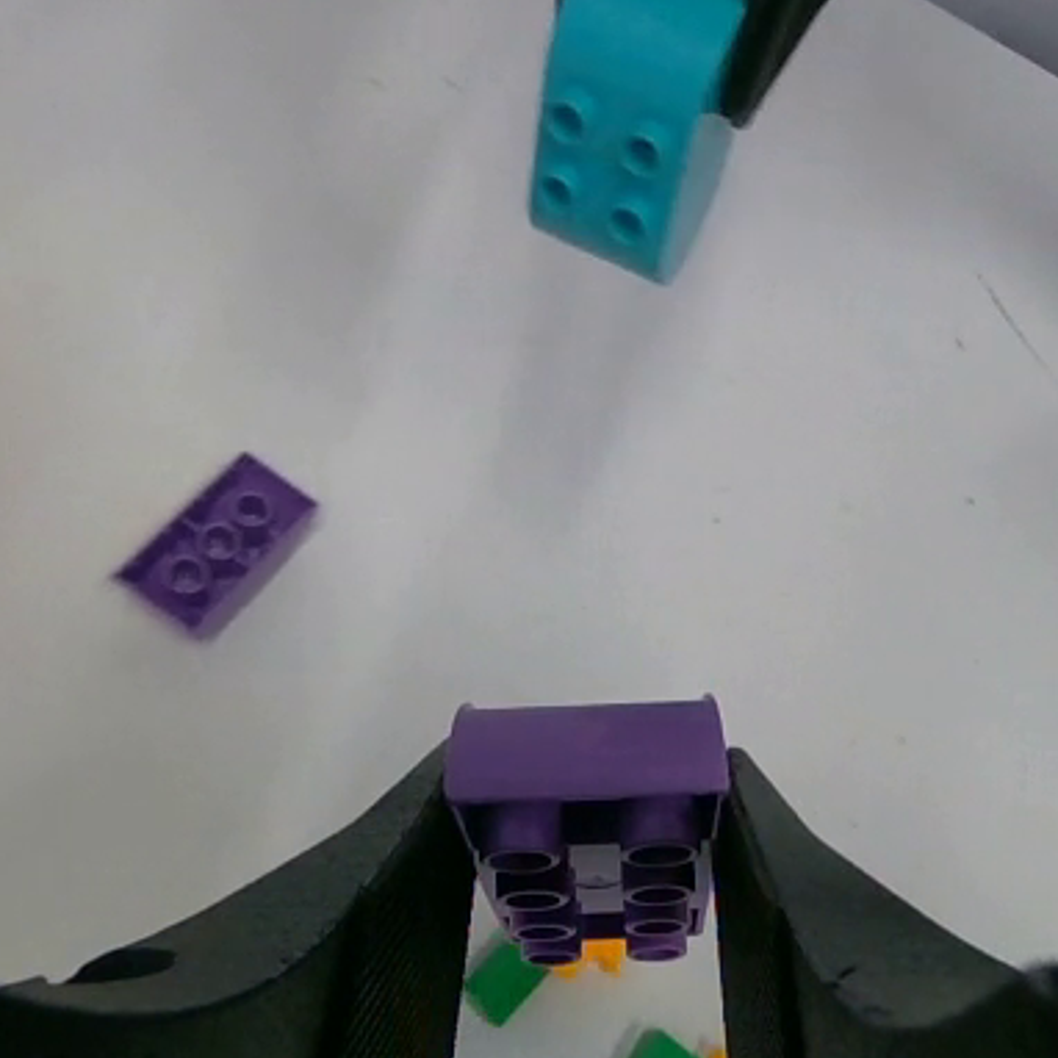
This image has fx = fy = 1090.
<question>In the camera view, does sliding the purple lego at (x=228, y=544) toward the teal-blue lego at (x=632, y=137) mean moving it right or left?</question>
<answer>Right</answer>
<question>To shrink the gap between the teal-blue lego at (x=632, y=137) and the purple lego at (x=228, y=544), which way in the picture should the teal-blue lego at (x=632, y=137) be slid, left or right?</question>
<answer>Left</answer>
